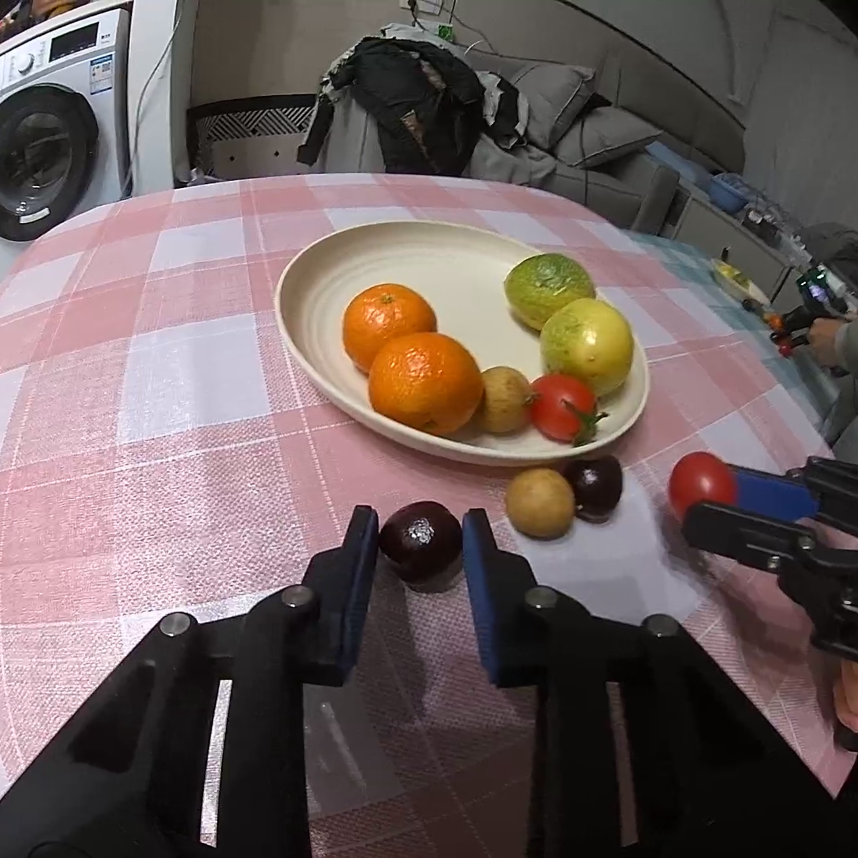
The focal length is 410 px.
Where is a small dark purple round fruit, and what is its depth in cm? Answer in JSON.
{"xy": [420, 542], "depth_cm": 13.3}
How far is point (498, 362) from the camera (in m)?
0.241
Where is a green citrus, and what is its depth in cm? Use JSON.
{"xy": [549, 286], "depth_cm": 23.7}
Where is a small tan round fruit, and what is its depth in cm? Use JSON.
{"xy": [504, 399], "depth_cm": 18.6}
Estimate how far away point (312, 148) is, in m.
1.383
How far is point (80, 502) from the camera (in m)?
0.138
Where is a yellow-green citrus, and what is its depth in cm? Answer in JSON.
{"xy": [588, 344], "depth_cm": 19.7}
